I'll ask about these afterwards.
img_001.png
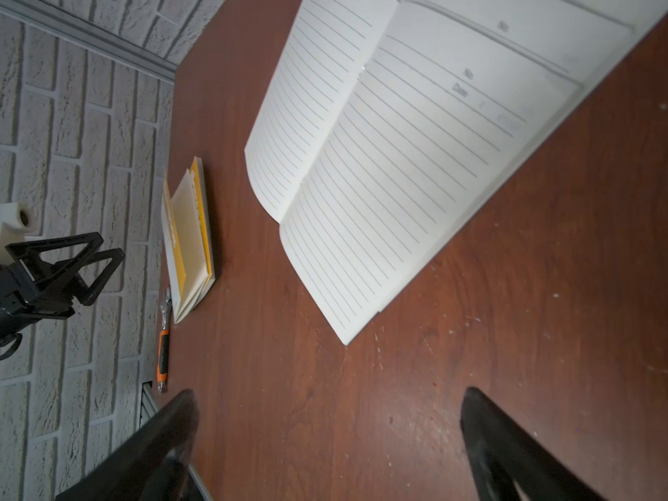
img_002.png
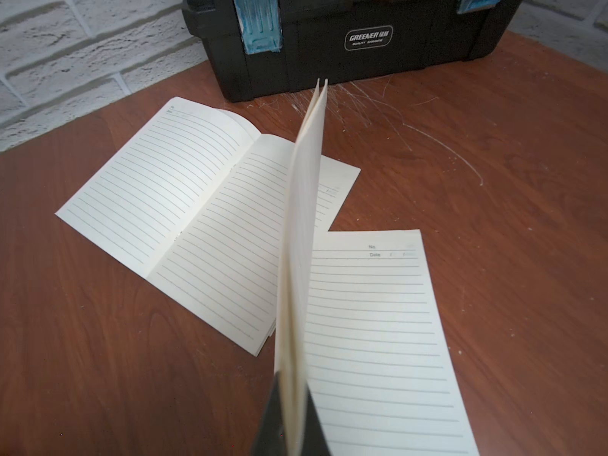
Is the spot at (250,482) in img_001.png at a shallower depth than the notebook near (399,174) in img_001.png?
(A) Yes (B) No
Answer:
B
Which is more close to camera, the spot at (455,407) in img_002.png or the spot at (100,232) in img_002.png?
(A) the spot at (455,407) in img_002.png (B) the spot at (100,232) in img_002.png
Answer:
A
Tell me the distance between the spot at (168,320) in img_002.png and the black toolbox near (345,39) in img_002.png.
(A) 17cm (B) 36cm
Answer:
B
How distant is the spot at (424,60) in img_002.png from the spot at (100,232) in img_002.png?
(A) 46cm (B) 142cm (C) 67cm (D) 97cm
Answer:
A
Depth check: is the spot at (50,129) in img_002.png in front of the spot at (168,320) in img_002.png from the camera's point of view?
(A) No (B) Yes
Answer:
A
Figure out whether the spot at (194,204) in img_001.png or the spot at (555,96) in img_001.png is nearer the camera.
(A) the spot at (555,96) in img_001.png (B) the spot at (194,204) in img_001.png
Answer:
A
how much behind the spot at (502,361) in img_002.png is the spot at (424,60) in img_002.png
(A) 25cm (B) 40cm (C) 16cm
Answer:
C
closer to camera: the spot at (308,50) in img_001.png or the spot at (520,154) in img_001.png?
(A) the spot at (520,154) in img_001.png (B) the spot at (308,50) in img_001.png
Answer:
A
